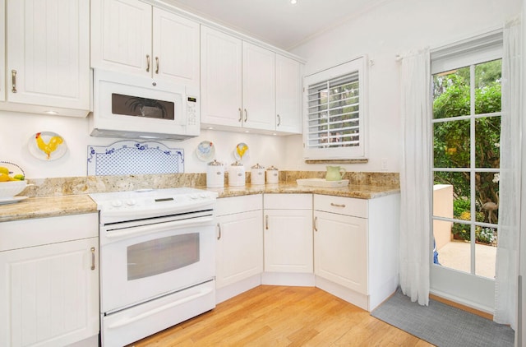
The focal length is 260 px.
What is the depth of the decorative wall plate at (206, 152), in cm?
264.8
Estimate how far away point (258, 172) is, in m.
2.791
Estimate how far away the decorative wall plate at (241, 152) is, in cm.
293.9
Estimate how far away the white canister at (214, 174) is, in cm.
243.2
